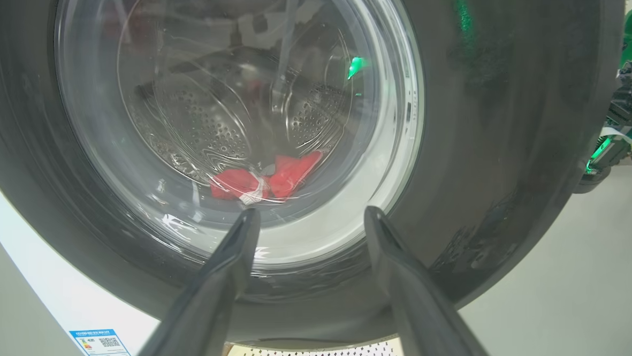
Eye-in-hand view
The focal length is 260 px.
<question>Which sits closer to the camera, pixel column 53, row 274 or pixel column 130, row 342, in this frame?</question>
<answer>Pixel column 53, row 274</answer>
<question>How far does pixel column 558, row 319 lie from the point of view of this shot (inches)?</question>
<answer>22.2 inches</answer>
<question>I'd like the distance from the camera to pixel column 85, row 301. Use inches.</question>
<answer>13.6 inches</answer>
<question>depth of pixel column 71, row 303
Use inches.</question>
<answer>13.5 inches</answer>
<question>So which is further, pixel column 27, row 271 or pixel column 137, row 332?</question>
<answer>Pixel column 137, row 332</answer>
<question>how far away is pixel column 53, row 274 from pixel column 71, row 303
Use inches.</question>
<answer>2.3 inches</answer>
